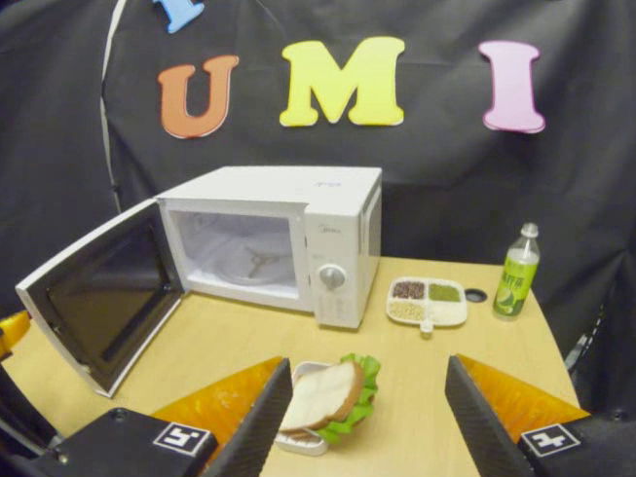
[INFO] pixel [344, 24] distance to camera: 69.3 centimeters
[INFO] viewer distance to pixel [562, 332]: 81.1 centimeters
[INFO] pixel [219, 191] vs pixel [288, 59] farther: pixel [288, 59]
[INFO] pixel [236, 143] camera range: 92.9 centimeters
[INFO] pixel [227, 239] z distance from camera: 66.9 centimeters
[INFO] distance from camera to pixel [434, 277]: 68.2 centimeters
